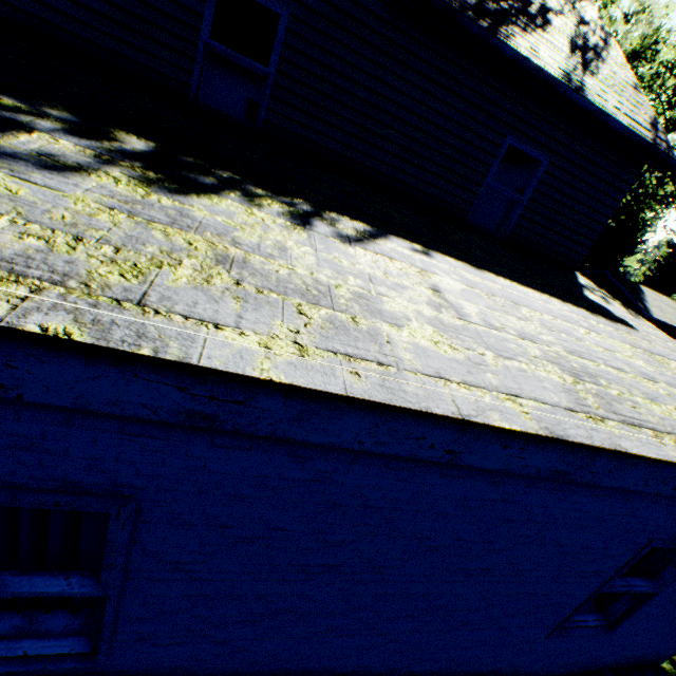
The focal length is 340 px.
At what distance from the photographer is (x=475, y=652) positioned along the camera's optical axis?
3.31 m

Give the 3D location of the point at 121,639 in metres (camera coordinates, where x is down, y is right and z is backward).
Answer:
(1.87, -1.34, -2.10)

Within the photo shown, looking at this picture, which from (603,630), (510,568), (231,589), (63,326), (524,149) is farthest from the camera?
(524,149)

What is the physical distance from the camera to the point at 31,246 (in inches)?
51.4

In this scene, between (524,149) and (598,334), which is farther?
(524,149)

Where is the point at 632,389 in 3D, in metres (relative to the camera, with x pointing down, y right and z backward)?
(0.43, 2.45, -2.82)

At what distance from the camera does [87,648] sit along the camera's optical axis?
2.17 meters

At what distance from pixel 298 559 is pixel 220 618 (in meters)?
0.72

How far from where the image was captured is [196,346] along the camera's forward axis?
4.07ft

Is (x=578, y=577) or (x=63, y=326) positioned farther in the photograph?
(x=578, y=577)

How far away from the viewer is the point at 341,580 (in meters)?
2.27

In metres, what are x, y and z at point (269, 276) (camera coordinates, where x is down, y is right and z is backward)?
(-0.34, -0.38, -1.87)

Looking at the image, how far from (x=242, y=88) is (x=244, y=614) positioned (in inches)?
625

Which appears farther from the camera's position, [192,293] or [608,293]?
[608,293]

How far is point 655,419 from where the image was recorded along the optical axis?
249cm

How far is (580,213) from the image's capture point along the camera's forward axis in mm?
6906

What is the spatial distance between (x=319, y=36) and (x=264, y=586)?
6.49 m

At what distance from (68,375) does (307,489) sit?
3.95ft

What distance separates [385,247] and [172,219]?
6.09ft

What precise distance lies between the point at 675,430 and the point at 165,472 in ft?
11.2

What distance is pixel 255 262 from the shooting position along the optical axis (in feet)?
6.31

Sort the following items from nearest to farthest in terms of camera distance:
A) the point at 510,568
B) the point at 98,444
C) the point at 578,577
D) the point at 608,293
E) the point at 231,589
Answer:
1. the point at 98,444
2. the point at 231,589
3. the point at 510,568
4. the point at 578,577
5. the point at 608,293

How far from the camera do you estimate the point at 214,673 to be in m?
2.52
